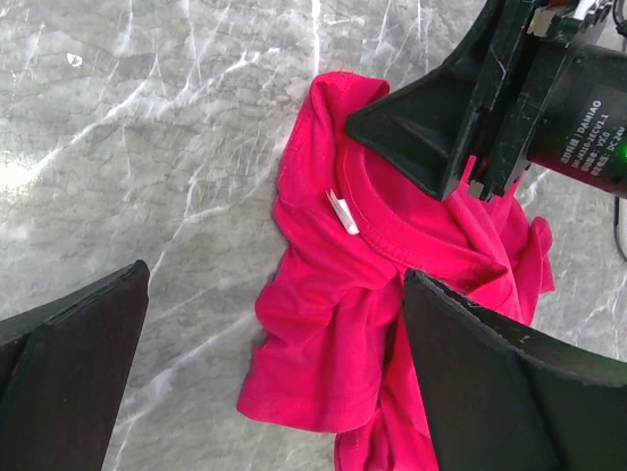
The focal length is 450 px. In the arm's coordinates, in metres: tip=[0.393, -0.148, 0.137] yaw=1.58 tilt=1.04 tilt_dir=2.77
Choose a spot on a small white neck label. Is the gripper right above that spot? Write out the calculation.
Small white neck label: at (342, 211)
Where the gripper would land: (166, 262)
Offset right in the picture ≈ 0.096 m
Offset up in the picture ≈ 0.032 m
Picture right, in the arm's axes = (cos(yaw), sin(yaw)) = (cos(1.58), sin(1.58)) = (-0.009, 1.000)
Picture up, in the arm's axes = (-sin(yaw), cos(yaw)) = (-1.000, -0.009)
Move = offset right * picture right + offset up * picture up = 0.096 * (-0.009, 1.000) + 0.032 * (-1.000, -0.009) = (-0.033, 0.096) m
Target = tip + move = (0.393, -0.148) + (-0.033, 0.096) = (0.360, -0.052) m
Distance to move = sqrt((-0.033)^2 + 0.096^2) = 0.102 m
Lined up (within 0.02 m)? 0.102 >= 0.02, so no
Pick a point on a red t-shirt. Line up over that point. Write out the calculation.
Red t-shirt: at (362, 311)
Where the gripper would land: (166, 262)
Offset right in the picture ≈ 0.116 m
Offset up in the picture ≈ -0.031 m
Picture right, in the arm's axes = (cos(yaw), sin(yaw)) = (cos(1.58), sin(1.58)) = (-0.009, 1.000)
Picture up, in the arm's axes = (-sin(yaw), cos(yaw)) = (-1.000, -0.009)
Move = offset right * picture right + offset up * picture up = 0.116 * (-0.009, 1.000) + (-0.031) * (-1.000, -0.009) = (0.030, 0.116) m
Target = tip + move = (0.393, -0.148) + (0.030, 0.116) = (0.423, -0.032) m
Distance to move = sqrt(0.030^2 + 0.116^2) = 0.120 m
Lined up to begin with (within 0.02 m)? 0.120 >= 0.02, so no
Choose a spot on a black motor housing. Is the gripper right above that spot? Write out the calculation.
Black motor housing: at (594, 108)
Where the gripper would land: (166, 262)
Offset right in the picture ≈ 0.124 m
Offset up in the picture ≈ 0.068 m
Picture right, in the arm's axes = (cos(yaw), sin(yaw)) = (cos(1.58), sin(1.58)) = (-0.009, 1.000)
Picture up, in the arm's axes = (-sin(yaw), cos(yaw)) = (-1.000, -0.009)
Move = offset right * picture right + offset up * picture up = 0.124 * (-0.009, 1.000) + 0.068 * (-1.000, -0.009) = (-0.069, 0.123) m
Target = tip + move = (0.393, -0.148) + (-0.069, 0.123) = (0.324, -0.025) m
Distance to move = sqrt((-0.069)^2 + 0.123^2) = 0.141 m
Lined up (within 0.02 m)? 0.141 >= 0.02, so no
